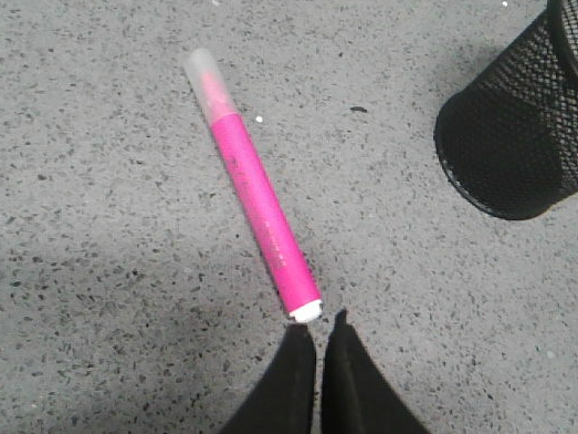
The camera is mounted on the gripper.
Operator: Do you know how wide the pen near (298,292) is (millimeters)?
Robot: About 15 millimeters
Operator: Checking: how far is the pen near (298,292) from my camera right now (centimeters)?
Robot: About 22.8 centimeters
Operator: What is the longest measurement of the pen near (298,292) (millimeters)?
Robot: About 133 millimeters
